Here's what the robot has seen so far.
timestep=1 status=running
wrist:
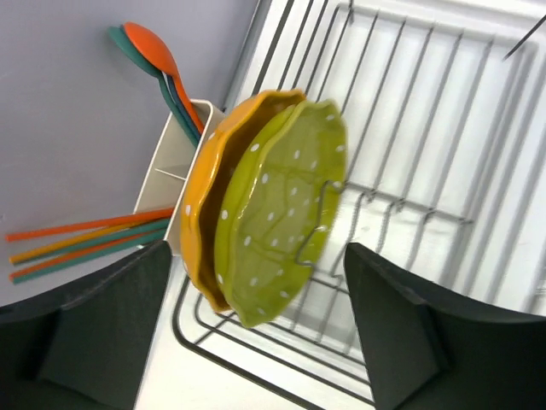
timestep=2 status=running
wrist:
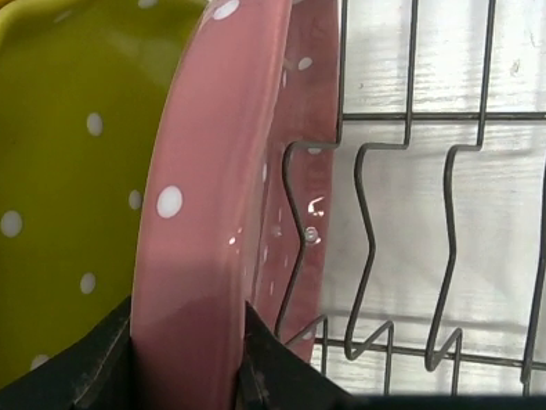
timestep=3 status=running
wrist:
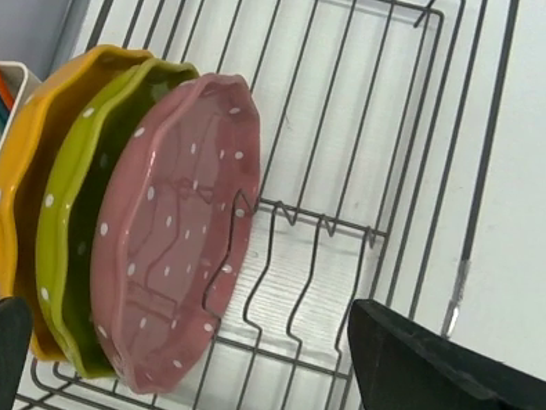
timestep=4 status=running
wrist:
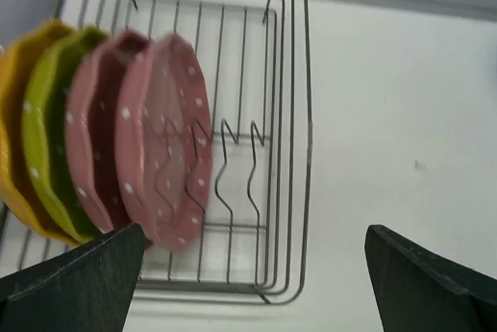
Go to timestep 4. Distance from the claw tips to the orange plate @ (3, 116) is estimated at 8.2 inches.
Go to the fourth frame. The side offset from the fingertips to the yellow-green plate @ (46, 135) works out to 5.7 inches left.
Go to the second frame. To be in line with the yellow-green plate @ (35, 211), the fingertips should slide 1.7 inches left.
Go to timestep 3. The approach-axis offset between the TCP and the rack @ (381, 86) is 12.0 inches.
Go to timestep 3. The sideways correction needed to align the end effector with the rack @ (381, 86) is 5.8 inches right.
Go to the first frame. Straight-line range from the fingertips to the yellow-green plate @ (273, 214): 4.8 inches.
